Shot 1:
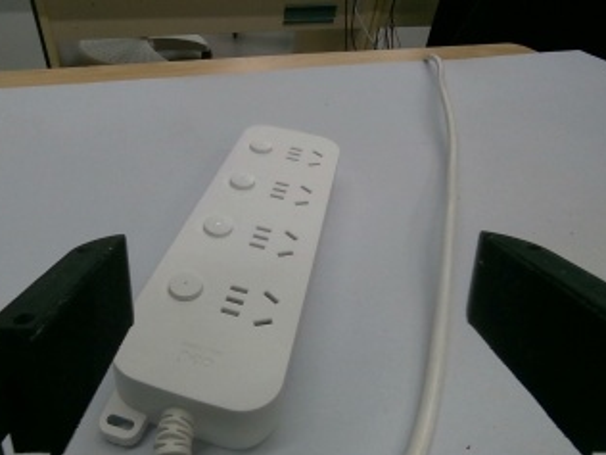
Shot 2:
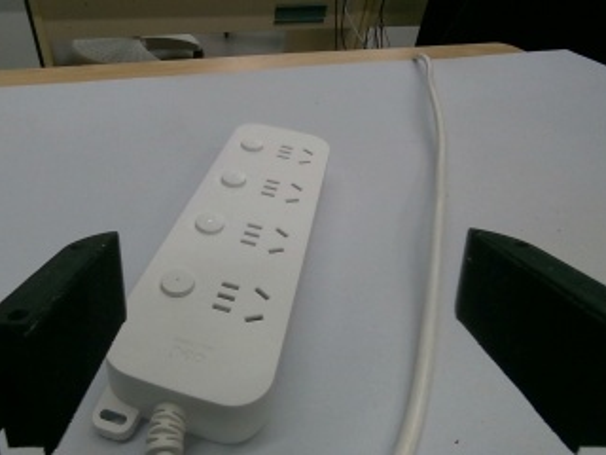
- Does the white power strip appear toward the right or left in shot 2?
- left
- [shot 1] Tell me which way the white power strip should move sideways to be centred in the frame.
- right
